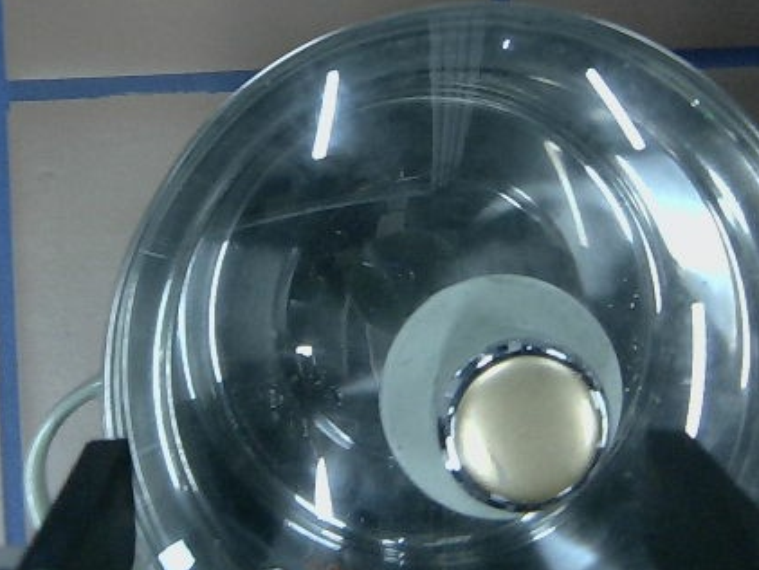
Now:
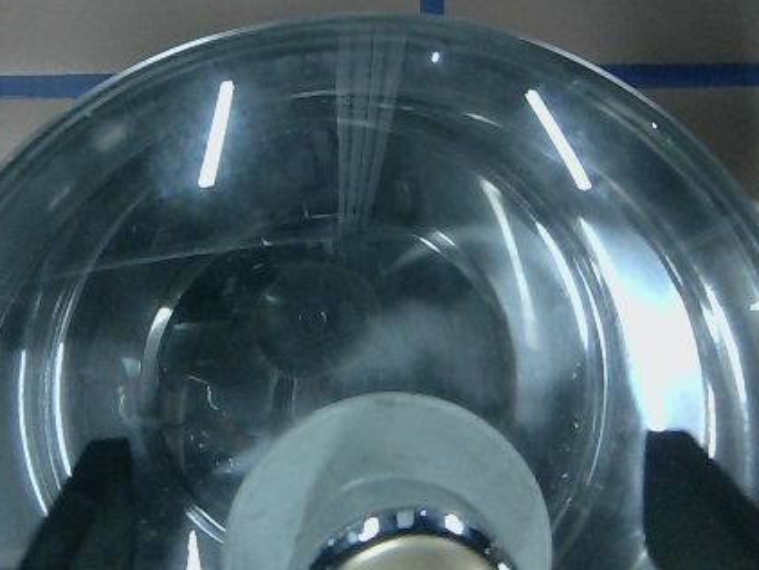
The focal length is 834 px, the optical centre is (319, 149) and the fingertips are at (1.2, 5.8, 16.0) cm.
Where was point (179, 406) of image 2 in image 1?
[303, 341]
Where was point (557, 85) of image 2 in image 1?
[611, 53]
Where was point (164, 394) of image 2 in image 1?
[292, 328]
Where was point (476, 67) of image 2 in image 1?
[545, 42]
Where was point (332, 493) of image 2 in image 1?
[460, 343]
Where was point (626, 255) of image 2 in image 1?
[665, 185]
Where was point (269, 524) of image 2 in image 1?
[415, 369]
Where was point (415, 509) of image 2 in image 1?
[523, 340]
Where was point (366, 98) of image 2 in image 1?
[454, 75]
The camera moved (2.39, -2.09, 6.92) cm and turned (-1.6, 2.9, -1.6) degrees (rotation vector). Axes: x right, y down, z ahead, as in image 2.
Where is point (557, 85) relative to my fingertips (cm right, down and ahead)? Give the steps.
Match in image 1: (611, 53)
Lens distortion: small
Without the rotation = (611, 53) rotated by (1.6, -2.9, 1.6) degrees = (568, 39)
Shift in y = 39 - 85 = -46 px
Pixels from centre = 39 - 149 = -110 px
Depth = (focal length * move down - pixels from centre * move ahead) / shift = (834 * (-2.09) - (-110) * 6.92) / (-46) = (-1743.06 - (-761.2)) / (-46) = -981.86 / (-46) = 21.3 cm
Right of the camera = (x - centre x) * depth / focal length = (557 - 319) * 21.3 / 834 = 6.1 cm
Down from the camera = (y - centre y) * depth / focal length = (85 - 149) * 21.3 / 834 = -1.6 cm
From the fingertips = (right, down, depth) - fingertips = (6.1, -1.6, 21.3) - (1.2, 5.8, 16.0) = (4.9, -7.4, 5.3) cm
Between the fingers? no
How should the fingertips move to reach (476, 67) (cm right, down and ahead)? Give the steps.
Match in image 1: (545, 42)
Lens distortion: small
Without the rotation = (545, 42) rotated by (1.6, -2.9, 1.6) degrees = (504, 25)
Shift in y = 25 - 67 = -42 px
Pixels from centre = 25 - 149 = -124 px
Depth = (focal length * move down - pixels from centre * move ahead) / shift = (834 * (-2.09) - (-124) * 6.92) / (-42) = (-1743.06 - (-858.08)) / (-42) = -884.98 / (-42) = 21.1 cm
Right of the camera = (x - centre x) * depth / focal length = (476 - 319) * 21.1 / 834 = 4.0 cm
Down from the camera = (y - centre y) * depth / focal length = (67 - 149) * 21.1 / 834 = -2.1 cm
From the fingertips = (right, down, depth) - fingertips = (4.0, -2.1, 21.1) - (1.2, 5.8, 16.0) = (2.8, -7.9, 5.1) cm
Between the fingers? no
